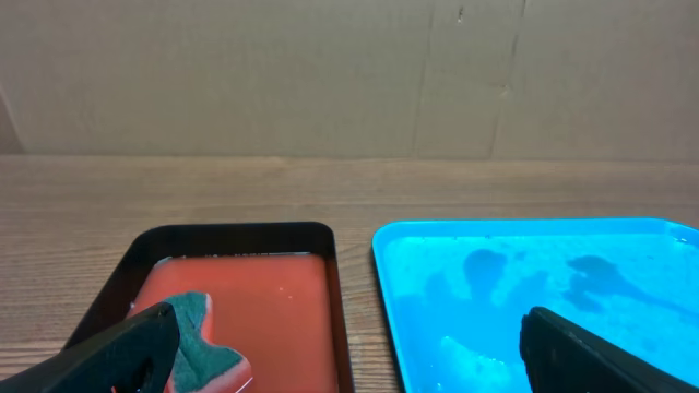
I'm wondering how far the surface at [347, 201] is from the surface at [469, 350]. A rough figure will do. -> Roughly 26 cm
Tell me the distance from the viewpoint to the surface at [200, 249]. A rough figure will do. -> Roughly 36 cm
I'd like the distance from the camera to the surface at [424, 316]. A rough figure will do. -> Roughly 31 cm
Say whether the surface at [448, 40] sits closer to the lens than the surface at [469, 350] does. (yes/no) -> No
Based on this photo, what's the distance between the surface at [424, 316] and the surface at [448, 40]? A rough figure will do. -> Roughly 44 cm
